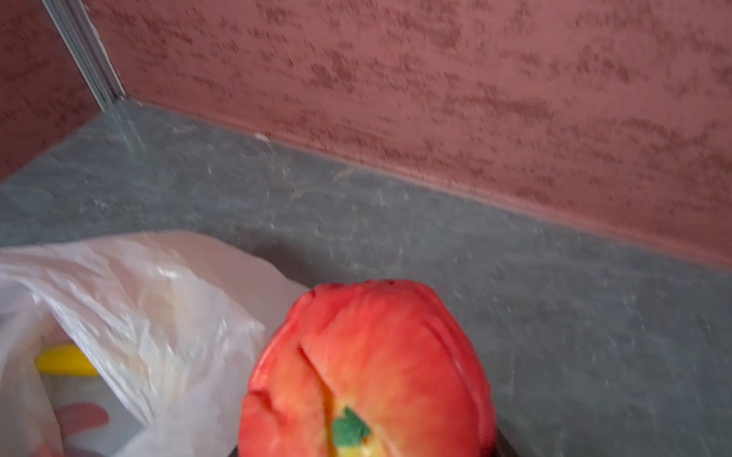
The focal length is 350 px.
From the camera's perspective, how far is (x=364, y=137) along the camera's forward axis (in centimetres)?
53.6

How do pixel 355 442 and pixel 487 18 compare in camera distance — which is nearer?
pixel 355 442

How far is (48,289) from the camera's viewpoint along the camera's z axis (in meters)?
0.207

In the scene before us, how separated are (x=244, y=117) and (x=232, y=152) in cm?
8.2

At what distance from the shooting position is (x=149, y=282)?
8.59 inches

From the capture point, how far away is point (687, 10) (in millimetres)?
321

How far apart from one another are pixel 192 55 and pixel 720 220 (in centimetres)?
74.7

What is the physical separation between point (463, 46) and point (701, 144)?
276 mm

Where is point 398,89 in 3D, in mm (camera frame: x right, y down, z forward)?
(41, -168, 465)

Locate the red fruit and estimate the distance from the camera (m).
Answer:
(366, 420), 0.073 m

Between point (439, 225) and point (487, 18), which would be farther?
point (439, 225)

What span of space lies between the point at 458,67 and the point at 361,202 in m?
0.195

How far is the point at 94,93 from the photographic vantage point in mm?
631

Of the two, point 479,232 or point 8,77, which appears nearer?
point 479,232

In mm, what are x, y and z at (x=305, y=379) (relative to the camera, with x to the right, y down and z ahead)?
(-14, 32, 77)

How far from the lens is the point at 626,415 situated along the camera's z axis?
32.7 centimetres

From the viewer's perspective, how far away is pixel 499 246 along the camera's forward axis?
1.475 feet

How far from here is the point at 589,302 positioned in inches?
15.88
